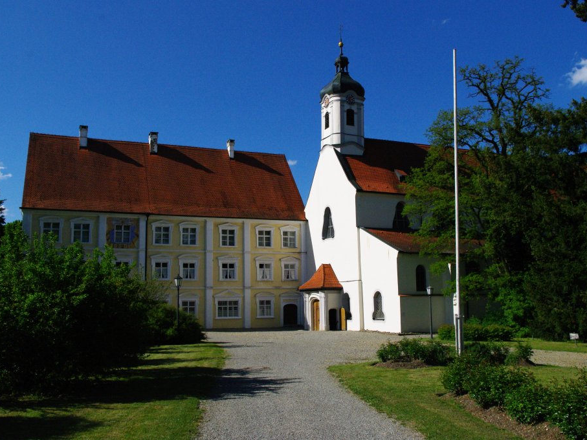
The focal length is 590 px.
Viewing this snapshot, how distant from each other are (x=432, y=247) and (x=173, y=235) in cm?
1774

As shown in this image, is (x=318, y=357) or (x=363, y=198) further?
(x=363, y=198)

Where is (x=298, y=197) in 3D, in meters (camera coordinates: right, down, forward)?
(0.39, -1.70, 44.72)

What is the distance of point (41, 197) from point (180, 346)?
1785cm

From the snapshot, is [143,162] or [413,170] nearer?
[413,170]

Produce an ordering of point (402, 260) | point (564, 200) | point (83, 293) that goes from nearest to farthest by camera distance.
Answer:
point (83, 293), point (564, 200), point (402, 260)

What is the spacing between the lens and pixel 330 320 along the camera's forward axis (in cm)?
3735

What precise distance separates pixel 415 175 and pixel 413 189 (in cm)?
122

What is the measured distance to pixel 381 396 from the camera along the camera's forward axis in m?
11.6

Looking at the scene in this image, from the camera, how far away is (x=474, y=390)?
10.5 metres

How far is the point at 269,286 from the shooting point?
4178 cm

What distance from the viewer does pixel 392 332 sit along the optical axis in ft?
107

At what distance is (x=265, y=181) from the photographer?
1767 inches

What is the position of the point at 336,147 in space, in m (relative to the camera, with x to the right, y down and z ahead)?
(3.01, -5.06, 40.72)

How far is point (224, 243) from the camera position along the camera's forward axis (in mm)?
41185

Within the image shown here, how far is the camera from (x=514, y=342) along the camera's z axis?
2518 cm

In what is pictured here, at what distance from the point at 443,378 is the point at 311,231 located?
3071 cm

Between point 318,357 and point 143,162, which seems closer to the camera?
point 318,357

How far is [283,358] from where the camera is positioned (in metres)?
19.4

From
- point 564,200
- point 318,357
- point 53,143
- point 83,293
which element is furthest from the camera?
point 53,143

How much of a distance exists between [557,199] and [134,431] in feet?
77.6

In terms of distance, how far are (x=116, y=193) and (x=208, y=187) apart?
6593mm

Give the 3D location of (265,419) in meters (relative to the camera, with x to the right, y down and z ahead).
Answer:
(-0.47, 3.34, 9.82)
